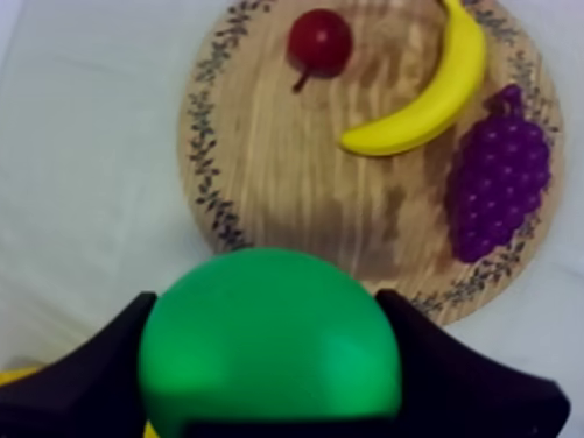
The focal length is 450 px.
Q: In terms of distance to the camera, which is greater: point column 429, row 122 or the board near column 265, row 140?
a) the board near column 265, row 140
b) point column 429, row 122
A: a
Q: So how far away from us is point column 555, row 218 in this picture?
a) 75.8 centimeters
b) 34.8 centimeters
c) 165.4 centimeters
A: b
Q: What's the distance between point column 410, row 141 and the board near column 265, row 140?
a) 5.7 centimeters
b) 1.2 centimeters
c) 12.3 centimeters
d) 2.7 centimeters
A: c
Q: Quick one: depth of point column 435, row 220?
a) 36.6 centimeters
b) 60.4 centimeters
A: a
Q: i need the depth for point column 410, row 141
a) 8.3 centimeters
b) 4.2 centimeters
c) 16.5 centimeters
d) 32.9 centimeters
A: d
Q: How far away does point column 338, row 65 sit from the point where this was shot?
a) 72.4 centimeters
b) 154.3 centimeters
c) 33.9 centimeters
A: c
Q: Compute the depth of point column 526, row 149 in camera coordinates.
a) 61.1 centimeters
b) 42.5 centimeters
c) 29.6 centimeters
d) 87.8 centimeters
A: c
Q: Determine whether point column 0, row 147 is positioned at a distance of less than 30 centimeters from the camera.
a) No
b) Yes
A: a
